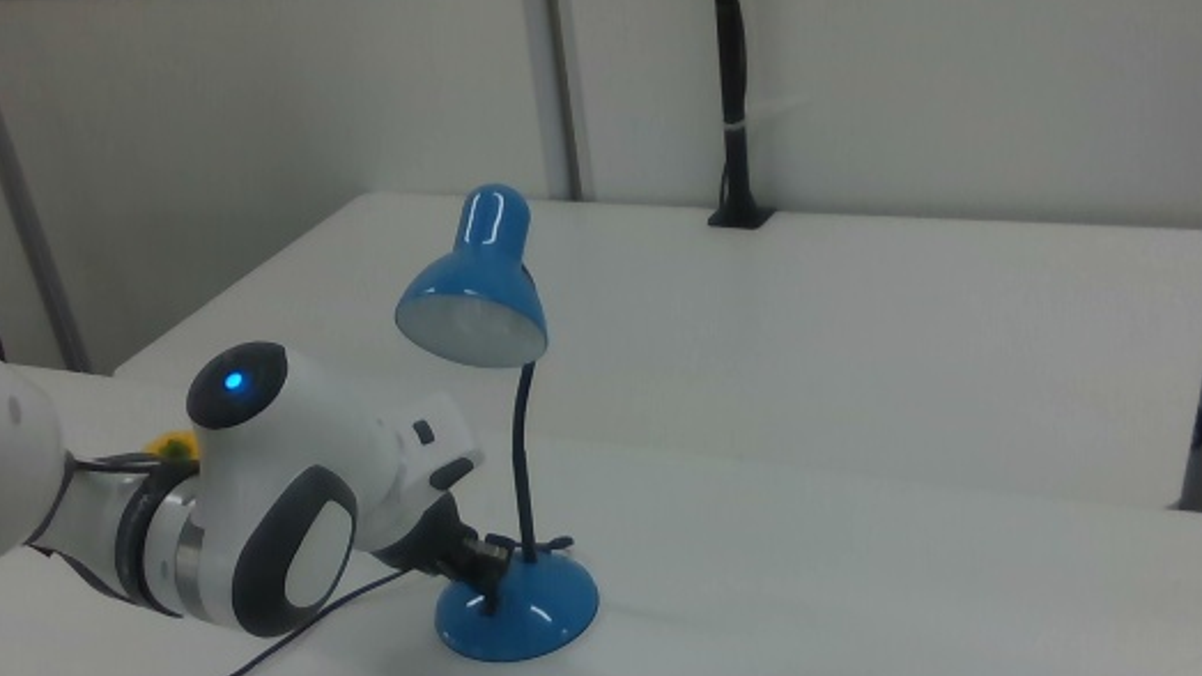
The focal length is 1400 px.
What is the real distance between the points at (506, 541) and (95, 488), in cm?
31.1
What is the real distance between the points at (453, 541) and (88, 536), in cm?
26.6
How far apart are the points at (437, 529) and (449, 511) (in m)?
0.019
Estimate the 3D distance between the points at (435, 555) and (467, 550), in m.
0.030
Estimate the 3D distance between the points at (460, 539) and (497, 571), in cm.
4.0
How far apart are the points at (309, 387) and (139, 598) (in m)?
0.184
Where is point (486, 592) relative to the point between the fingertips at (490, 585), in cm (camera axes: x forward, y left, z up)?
-1.9, 0.3, -0.5
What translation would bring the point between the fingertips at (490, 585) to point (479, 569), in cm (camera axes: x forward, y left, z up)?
-5.3, 0.6, 1.6
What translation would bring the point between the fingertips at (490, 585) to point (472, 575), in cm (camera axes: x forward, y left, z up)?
-5.7, 1.1, 1.1
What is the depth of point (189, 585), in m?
0.862
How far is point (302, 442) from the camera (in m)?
0.863
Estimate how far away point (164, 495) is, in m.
0.886
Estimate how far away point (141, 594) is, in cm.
89.8
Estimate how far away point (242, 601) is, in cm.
84.9
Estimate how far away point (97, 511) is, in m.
0.880
